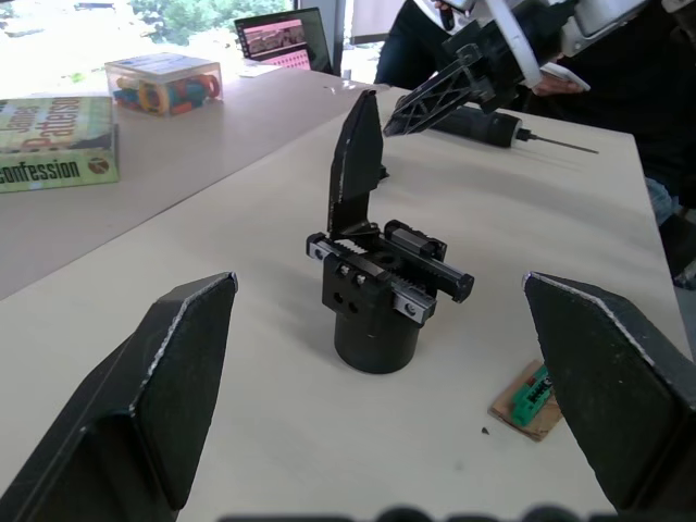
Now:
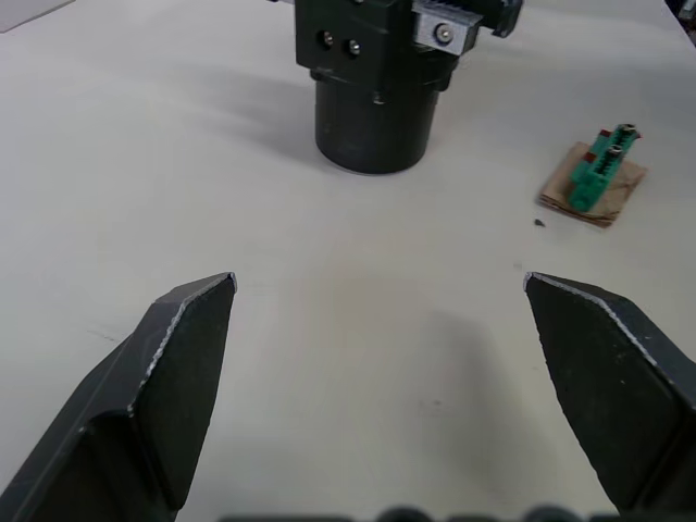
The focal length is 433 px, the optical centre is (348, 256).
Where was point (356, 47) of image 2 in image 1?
[356, 307]
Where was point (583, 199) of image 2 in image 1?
[519, 418]
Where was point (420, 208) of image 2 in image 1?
[396, 407]
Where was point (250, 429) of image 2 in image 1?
out of view
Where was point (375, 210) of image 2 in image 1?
[363, 405]
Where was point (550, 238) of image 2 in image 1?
[493, 444]
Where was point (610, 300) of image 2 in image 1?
on the gripper
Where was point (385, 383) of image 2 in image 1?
out of view
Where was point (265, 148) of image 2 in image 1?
[297, 341]
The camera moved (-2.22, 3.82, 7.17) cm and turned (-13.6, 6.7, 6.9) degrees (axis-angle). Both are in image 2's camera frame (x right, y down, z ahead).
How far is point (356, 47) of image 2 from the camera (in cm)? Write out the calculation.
Match in image 1: (356, 307)
Lens distortion: small
Without the rotation = (356, 307) rotated by (13.6, -6.7, -6.9) degrees = (305, 206)
Shift in y = 206 - 47 = 159 px
Pixels from centre = 206 - 256 = -50 px
Depth = (focal length * move down - pixels from centre * move ahead) / shift = (433 * 3.82 - (-50) * 7.17) / 159 = (1654.06 - (-358.5)) / 159 = 2012.56 / 159 = 12.7 cm
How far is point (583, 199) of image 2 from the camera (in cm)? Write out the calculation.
Match in image 1: (519, 418)
Lens distortion: small
Without the rotation = (519, 418) rotated by (13.6, -6.7, -6.9) degrees = (466, 288)
Shift in x = 466 - 583 = -117 px
Pixels from centre = 466 - 348 = 118 px
Depth = (focal length * move right - pixels from centre * move ahead) / shift = (433 * (-2.22) - 118 * 7.17) / (-117) = (-961.26 - 846.06) / (-117) = -1807.32 / (-117) = 15.4 cm
